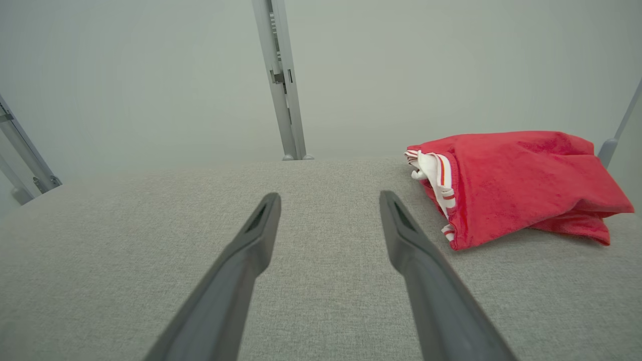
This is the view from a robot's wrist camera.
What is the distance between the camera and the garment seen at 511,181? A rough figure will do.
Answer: Roughly 26 cm from the viewpoint.
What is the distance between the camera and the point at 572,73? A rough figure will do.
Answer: Roughly 61 cm from the viewpoint.
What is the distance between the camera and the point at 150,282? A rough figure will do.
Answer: Roughly 26 cm from the viewpoint.
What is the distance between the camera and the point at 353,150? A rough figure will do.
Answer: Roughly 79 cm from the viewpoint.
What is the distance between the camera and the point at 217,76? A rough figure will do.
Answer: Roughly 72 cm from the viewpoint.
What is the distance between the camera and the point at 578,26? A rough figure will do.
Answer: Roughly 56 cm from the viewpoint.
